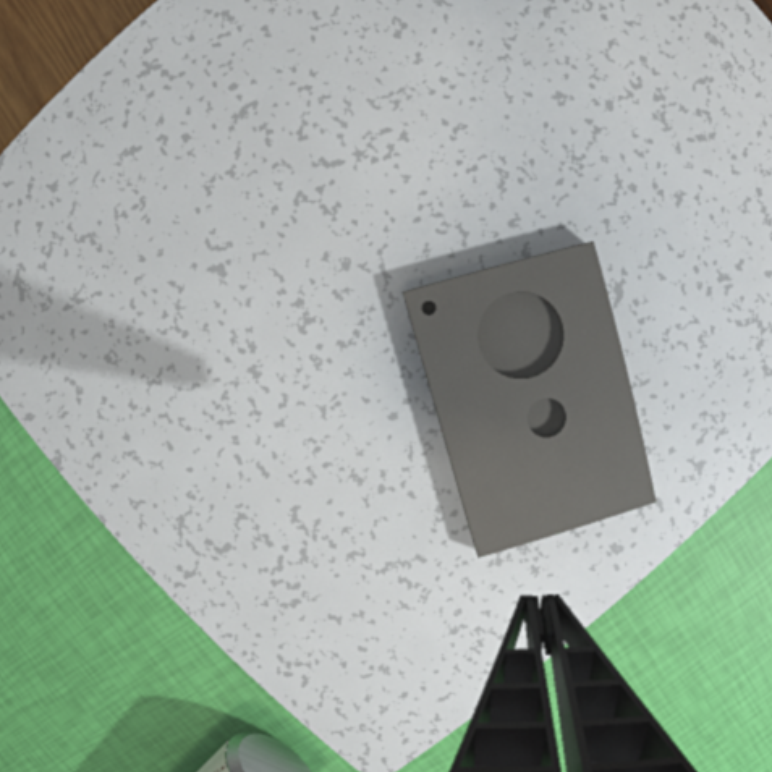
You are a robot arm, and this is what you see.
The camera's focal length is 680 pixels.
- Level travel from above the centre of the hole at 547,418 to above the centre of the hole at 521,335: 3.5 centimeters
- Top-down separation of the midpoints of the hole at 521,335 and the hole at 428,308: 3.9 centimeters
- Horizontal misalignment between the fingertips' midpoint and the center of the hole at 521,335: 7.5 centimeters
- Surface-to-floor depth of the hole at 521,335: 0.5 centimeters
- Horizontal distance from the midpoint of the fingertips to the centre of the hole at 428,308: 8.9 centimeters
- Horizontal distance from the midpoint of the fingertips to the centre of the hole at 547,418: 4.6 centimeters
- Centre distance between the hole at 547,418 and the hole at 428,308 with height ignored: 6.6 centimeters
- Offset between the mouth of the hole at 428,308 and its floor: 0.6 centimeters
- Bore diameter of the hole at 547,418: 1.6 centimeters
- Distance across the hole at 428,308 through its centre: 0.6 centimeters
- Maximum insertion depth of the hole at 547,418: 0.6 centimeters
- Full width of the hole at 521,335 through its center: 3.5 centimeters
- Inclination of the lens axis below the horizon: 84 deg
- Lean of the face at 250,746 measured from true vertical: 0 deg
